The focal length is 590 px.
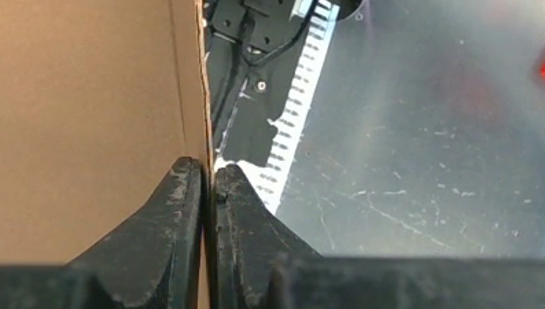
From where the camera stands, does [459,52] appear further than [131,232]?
Yes

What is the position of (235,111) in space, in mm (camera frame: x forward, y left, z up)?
(537, 34, 39)

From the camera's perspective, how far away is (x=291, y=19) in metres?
0.55

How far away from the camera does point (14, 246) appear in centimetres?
18.8

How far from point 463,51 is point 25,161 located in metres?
0.54

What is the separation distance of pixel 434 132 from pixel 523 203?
0.437 ft

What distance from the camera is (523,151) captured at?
2.174ft

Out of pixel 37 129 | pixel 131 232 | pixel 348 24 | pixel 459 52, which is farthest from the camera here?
pixel 459 52

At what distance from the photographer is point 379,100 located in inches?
23.43

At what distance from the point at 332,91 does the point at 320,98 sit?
0.01 meters

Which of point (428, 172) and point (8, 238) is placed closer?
point (8, 238)

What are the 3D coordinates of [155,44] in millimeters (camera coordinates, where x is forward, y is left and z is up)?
(175, 35, 33)

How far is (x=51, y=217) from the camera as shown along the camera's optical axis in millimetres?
184

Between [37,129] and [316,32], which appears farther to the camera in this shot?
[316,32]

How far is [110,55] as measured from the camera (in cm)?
18.0

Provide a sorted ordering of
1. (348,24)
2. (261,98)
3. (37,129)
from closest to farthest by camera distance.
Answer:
(37,129) → (261,98) → (348,24)

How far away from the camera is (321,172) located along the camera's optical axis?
1.872 feet

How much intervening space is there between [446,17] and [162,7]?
1.667 feet

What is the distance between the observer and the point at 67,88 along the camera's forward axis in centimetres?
18.4

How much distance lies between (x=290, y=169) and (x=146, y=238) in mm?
468

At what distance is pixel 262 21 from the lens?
21.11 inches

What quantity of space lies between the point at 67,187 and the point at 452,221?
510mm

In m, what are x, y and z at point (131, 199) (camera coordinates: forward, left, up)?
(0.176, 0.042, -0.013)
